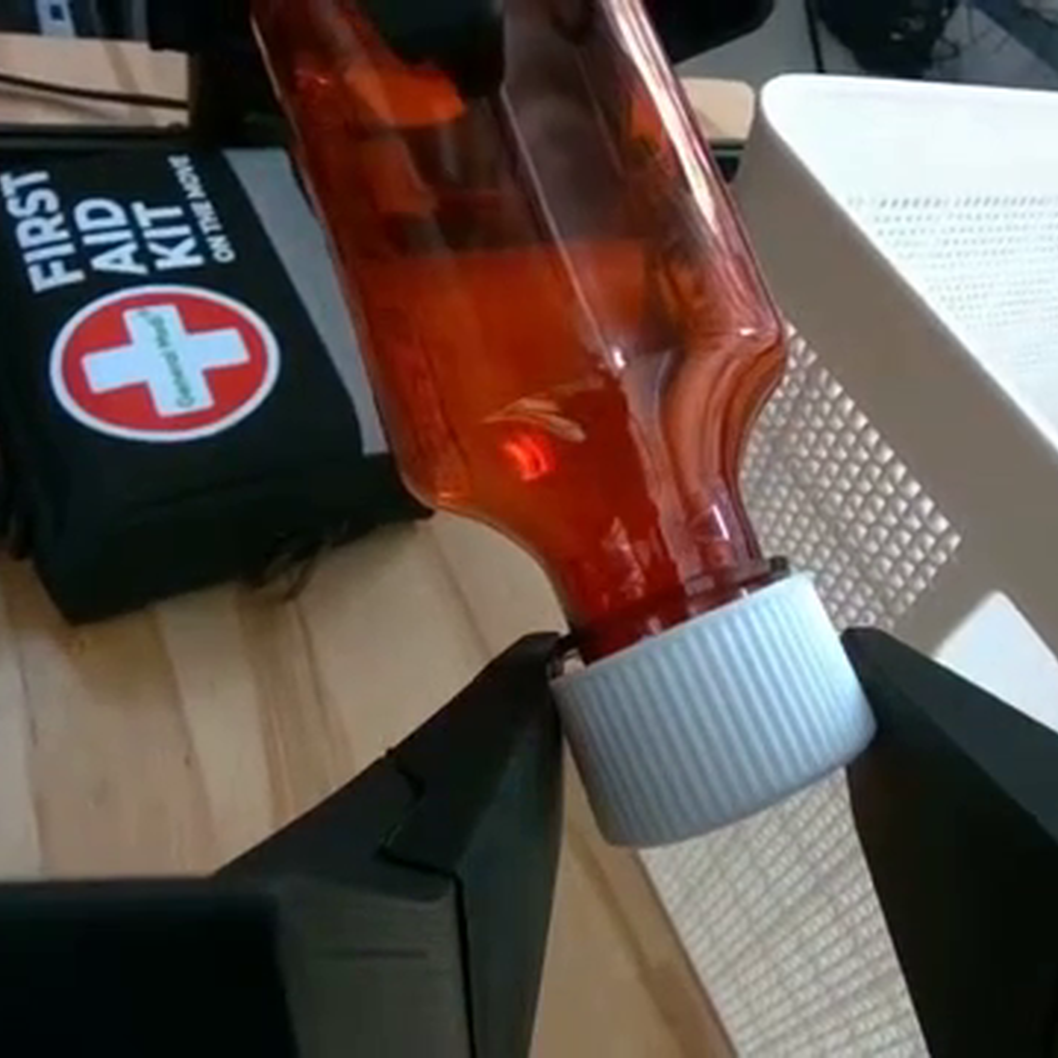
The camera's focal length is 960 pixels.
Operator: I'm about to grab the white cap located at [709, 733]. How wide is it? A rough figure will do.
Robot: About 2 centimetres, judging by the image.
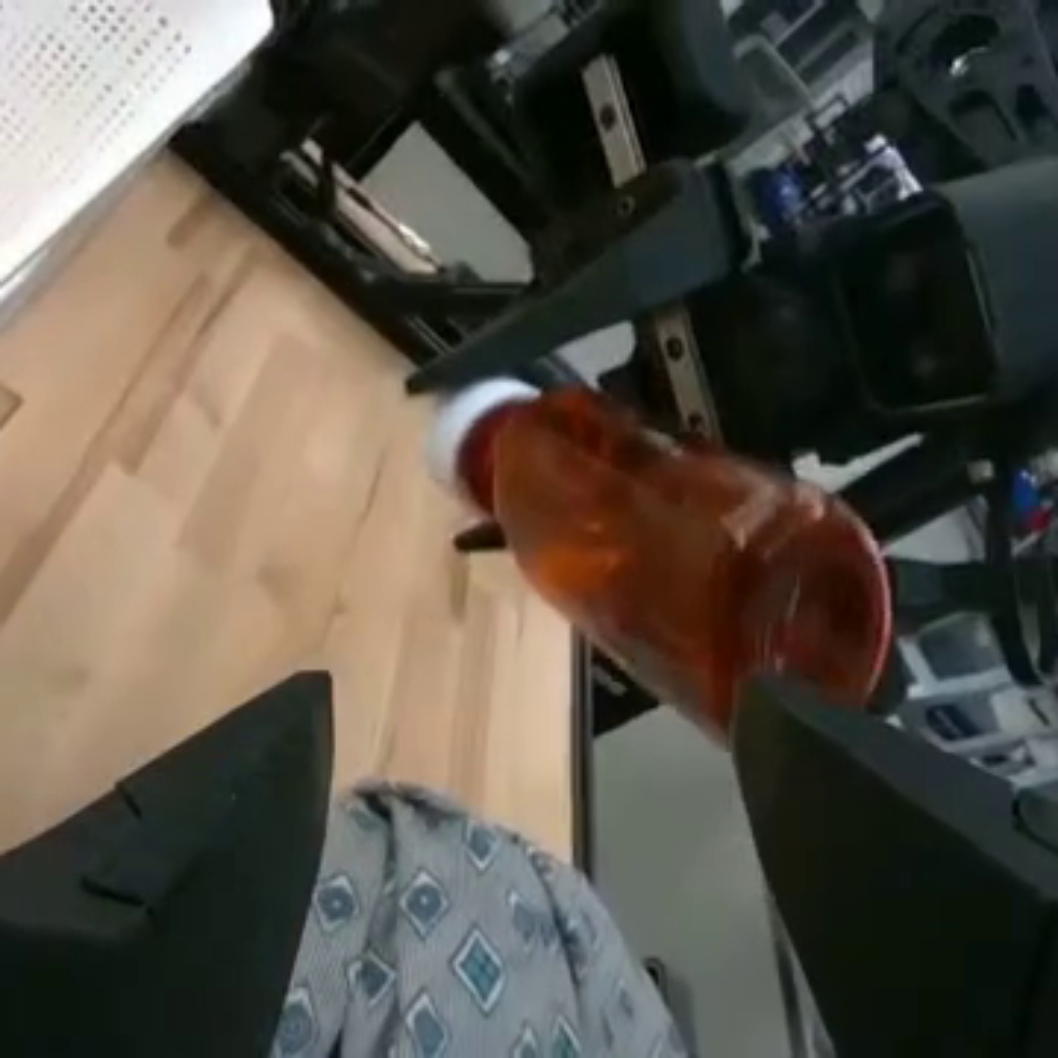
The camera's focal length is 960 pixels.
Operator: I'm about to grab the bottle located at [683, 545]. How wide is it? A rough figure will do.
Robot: About 3 centimetres, judging by the image.
